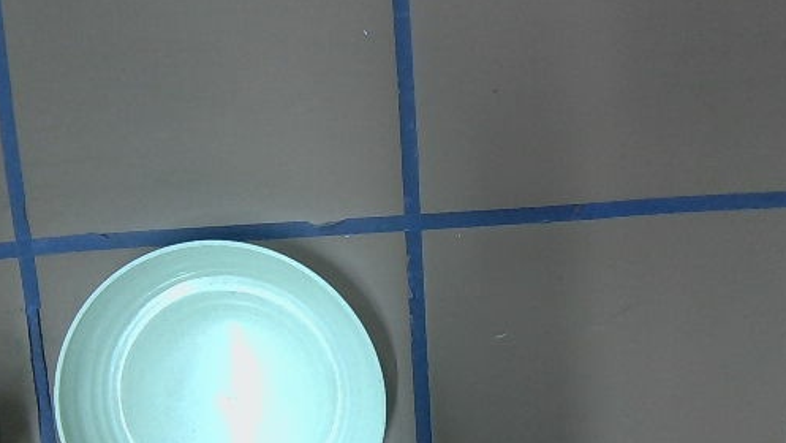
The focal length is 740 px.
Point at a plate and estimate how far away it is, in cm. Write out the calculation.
Location: (215, 361)
Edges: (58, 372), (385, 425)
Apparent size = sqrt((385 - 58)**2 + (425 - 372)**2) = 331 px
Actual size ~ 19.9 cm
Distance from the camera = focal length * actual size / apparent size = 740 * 19.9 / 331 = 44.5 cm
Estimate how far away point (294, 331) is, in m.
0.454
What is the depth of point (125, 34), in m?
0.436
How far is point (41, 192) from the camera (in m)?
0.449
